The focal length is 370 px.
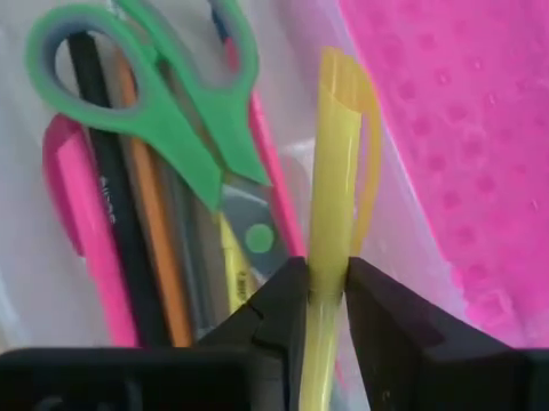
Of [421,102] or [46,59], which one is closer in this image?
[46,59]

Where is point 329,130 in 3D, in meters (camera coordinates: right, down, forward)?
(0.013, -0.017, 0.085)

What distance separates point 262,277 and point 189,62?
0.264 feet

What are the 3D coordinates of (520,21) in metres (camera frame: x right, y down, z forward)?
(0.113, -0.084, 0.164)

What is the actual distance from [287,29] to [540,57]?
11.6 cm

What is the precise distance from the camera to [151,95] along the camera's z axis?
5.14 inches

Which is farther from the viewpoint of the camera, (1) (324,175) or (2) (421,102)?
(2) (421,102)

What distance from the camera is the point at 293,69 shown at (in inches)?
6.01

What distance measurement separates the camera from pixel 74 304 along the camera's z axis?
146 mm

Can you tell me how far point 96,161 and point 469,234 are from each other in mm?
152

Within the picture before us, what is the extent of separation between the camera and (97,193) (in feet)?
0.441

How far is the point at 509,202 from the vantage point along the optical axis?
157 mm

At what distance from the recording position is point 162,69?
13.2cm

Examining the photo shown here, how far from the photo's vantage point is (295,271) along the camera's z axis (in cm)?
9.4

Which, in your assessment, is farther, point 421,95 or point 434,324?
point 421,95

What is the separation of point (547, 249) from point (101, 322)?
19.0 cm

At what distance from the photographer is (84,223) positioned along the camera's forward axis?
0.131 m
